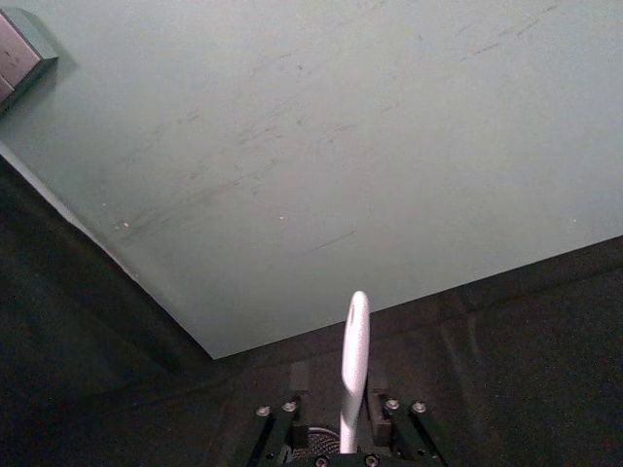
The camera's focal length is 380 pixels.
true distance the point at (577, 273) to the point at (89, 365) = 92.8 cm
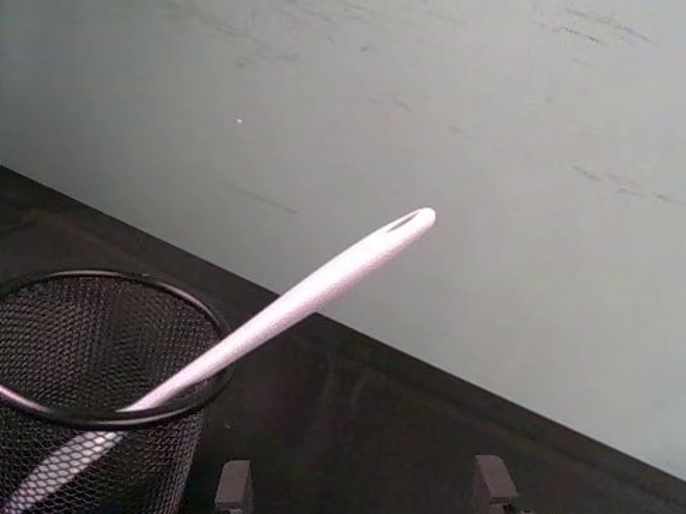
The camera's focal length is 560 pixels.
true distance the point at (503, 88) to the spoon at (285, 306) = 54.2 cm
